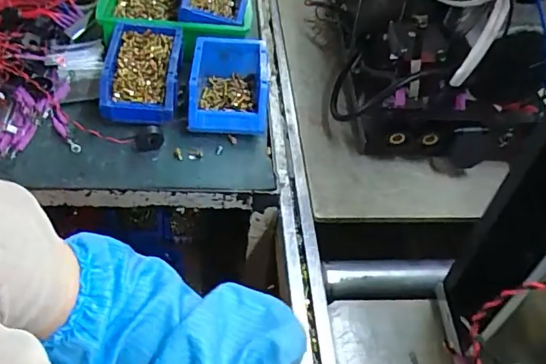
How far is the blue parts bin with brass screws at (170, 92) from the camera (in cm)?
72.7
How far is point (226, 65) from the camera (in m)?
0.683
